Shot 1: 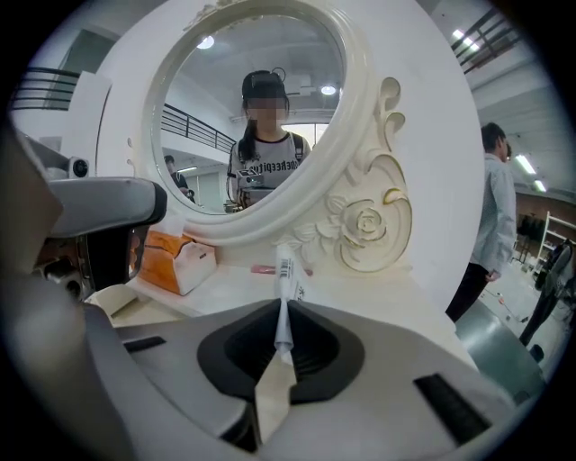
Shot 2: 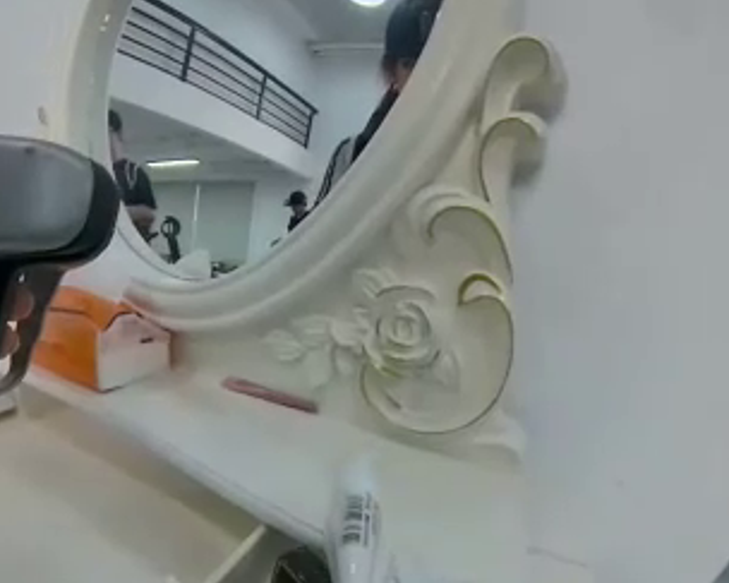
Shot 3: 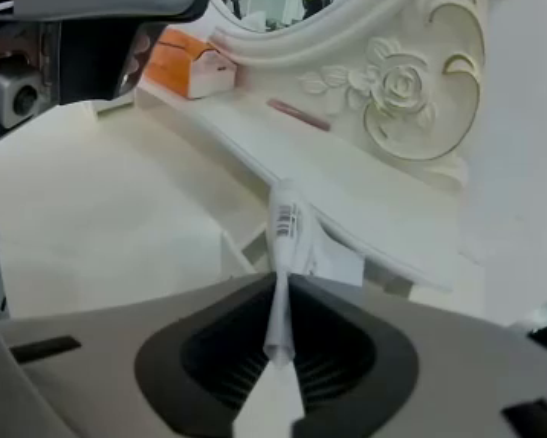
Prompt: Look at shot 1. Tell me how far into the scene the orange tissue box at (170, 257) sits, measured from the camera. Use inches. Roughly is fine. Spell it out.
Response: Six inches.

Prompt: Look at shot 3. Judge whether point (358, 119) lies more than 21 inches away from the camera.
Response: No.

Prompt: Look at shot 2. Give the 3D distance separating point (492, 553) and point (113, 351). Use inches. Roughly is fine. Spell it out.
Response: Thirteen inches.

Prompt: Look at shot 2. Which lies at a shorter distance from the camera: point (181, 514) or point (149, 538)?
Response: Point (149, 538).

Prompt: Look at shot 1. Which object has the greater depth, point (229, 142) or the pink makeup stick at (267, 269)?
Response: Point (229, 142).

